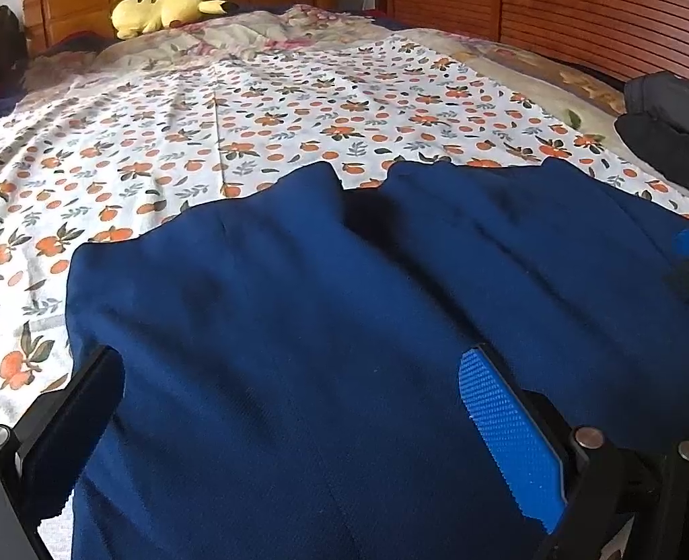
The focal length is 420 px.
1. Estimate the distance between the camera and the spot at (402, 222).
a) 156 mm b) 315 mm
b) 315 mm
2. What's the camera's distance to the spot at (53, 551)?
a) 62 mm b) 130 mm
b) 130 mm
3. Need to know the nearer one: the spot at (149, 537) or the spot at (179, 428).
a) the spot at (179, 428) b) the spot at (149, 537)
b) the spot at (149, 537)
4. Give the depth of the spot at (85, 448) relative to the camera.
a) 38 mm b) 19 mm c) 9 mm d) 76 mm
d) 76 mm
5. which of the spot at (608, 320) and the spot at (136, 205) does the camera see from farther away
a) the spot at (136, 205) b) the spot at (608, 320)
a) the spot at (136, 205)
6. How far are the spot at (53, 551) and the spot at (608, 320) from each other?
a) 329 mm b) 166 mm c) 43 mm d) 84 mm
a) 329 mm
